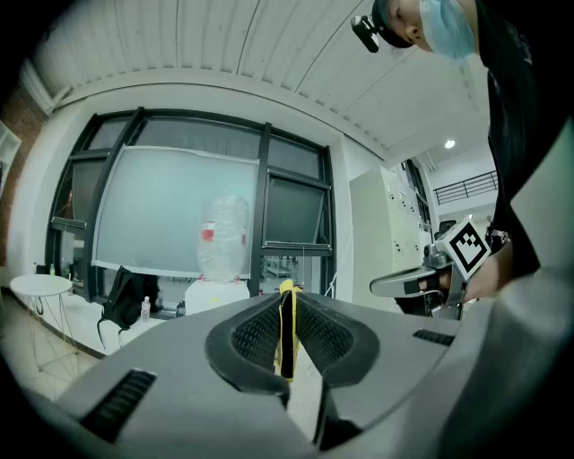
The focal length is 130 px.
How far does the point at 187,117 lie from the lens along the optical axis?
1224mm

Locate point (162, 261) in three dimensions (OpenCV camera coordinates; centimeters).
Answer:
(-115.9, 31.0, 97.4)

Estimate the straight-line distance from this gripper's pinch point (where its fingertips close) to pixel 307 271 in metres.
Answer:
2.000

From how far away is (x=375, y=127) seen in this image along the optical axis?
1761 millimetres

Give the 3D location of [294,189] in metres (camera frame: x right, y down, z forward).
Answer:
(0.093, -0.499, 1.703)

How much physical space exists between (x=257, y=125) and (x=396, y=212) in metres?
1.991

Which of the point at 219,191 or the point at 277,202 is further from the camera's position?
the point at 277,202

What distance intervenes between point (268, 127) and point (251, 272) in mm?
1802

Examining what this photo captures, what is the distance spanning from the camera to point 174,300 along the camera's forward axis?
44.20 inches

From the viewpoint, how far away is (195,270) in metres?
1.095

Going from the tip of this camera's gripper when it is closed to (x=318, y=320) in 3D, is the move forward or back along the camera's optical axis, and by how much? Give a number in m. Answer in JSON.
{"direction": "back", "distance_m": 0.032}

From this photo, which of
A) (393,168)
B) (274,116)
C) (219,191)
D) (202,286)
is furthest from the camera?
(393,168)

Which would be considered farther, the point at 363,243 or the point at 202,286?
the point at 363,243

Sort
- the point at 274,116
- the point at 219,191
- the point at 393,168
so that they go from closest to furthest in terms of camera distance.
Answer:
the point at 219,191, the point at 274,116, the point at 393,168

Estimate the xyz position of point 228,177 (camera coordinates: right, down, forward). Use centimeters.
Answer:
(-64.2, -55.7, 134.8)

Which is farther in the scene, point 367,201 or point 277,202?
point 277,202

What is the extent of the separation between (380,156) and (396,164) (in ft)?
1.192

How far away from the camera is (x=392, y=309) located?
0.912 metres

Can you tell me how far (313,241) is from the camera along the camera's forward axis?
5.978 feet

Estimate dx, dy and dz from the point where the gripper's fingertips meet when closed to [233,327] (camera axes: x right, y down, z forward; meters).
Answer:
(-0.036, -0.001, -0.051)

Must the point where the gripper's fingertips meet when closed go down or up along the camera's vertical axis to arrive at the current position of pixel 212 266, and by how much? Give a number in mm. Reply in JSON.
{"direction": "down", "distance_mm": 139}

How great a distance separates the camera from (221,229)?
2.181 ft

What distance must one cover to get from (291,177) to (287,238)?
28.50 inches

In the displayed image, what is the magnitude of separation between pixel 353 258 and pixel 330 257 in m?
0.360

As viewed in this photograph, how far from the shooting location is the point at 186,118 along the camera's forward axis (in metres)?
1.226

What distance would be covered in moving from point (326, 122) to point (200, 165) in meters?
1.737

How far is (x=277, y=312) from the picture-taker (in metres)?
0.099
